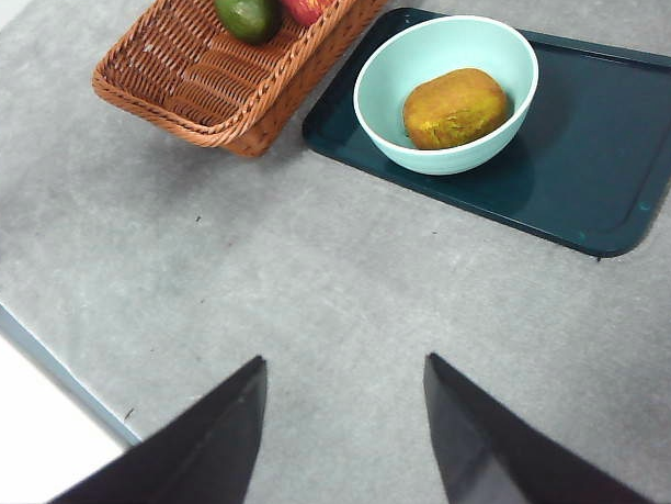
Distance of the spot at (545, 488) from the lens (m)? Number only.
0.068
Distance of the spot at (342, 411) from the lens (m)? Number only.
0.307
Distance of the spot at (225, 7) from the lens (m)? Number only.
0.439
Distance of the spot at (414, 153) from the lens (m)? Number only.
0.308
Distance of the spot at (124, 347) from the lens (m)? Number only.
0.377
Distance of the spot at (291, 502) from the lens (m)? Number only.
0.292
